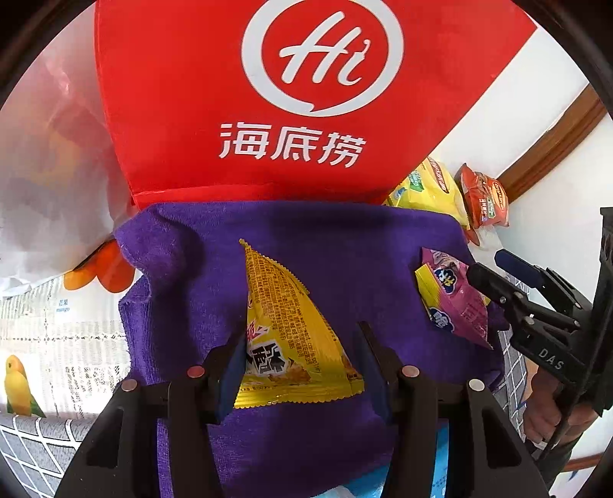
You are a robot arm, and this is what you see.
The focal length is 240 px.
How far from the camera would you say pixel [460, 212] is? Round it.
The depth is 0.28 m.
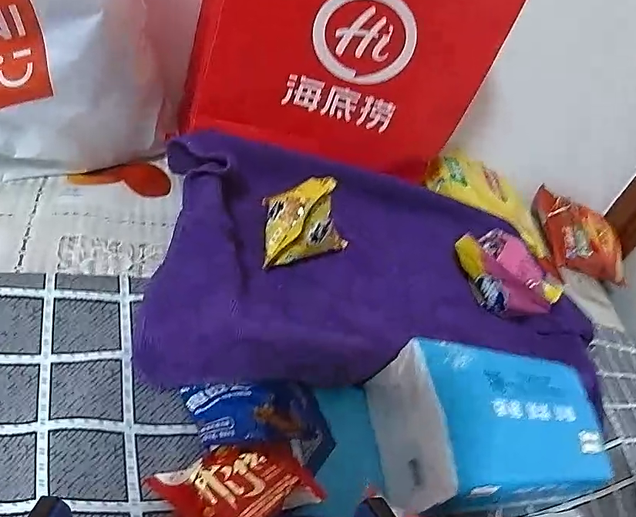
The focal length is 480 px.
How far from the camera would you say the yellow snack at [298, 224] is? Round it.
The depth is 0.30 m.
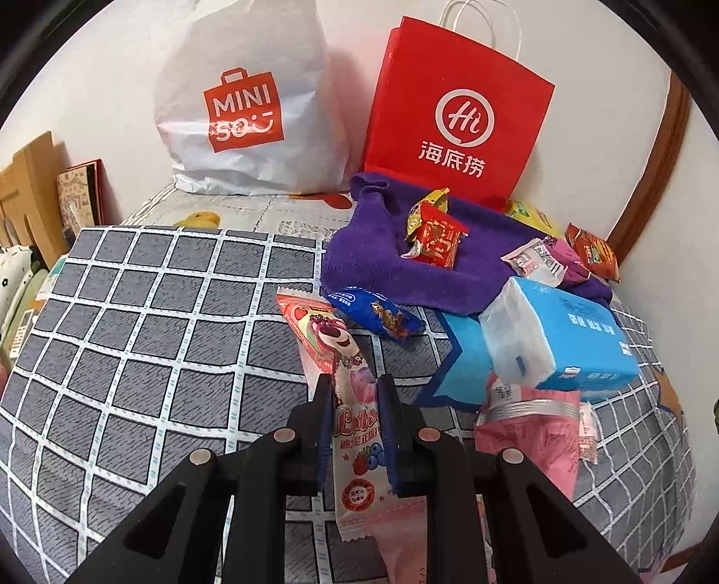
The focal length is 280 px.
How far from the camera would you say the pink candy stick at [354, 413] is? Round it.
The depth is 0.11 m.
